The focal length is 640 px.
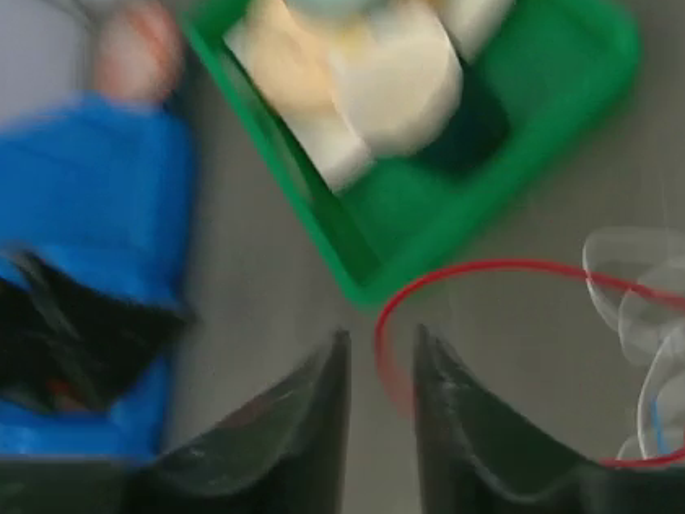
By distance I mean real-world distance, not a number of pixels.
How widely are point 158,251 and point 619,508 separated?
605 millimetres

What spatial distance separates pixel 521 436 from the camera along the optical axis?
0.274 feet

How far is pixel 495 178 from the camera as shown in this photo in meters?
0.391

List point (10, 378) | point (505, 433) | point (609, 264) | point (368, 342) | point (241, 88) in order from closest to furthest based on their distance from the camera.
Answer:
point (505, 433) < point (10, 378) < point (609, 264) < point (368, 342) < point (241, 88)

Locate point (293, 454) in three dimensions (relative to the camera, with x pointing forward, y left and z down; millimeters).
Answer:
(78, 6, 24)

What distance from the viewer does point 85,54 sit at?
0.933 m

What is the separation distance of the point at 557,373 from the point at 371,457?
0.156 metres

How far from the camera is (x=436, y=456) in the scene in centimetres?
8.2

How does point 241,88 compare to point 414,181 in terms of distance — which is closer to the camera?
point 414,181

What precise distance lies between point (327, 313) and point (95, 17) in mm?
632

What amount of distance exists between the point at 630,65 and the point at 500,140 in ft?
0.325

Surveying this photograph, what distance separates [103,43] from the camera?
876 mm

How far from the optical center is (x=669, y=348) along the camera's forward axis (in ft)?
1.204

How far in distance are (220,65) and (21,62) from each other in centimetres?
42.5

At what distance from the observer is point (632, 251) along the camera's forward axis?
393mm

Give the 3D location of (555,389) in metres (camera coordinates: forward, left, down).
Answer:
(0.404, -0.139, 0.086)

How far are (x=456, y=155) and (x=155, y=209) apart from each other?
32.6cm

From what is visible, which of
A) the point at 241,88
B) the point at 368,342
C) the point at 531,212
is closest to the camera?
the point at 531,212

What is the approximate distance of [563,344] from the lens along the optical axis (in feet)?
1.336

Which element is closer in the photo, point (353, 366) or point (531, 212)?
point (531, 212)

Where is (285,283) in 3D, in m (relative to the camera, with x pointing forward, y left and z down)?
(0.569, 0.049, 0.024)

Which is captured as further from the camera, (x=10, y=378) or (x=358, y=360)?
(x=358, y=360)

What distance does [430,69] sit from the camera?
37.9 cm
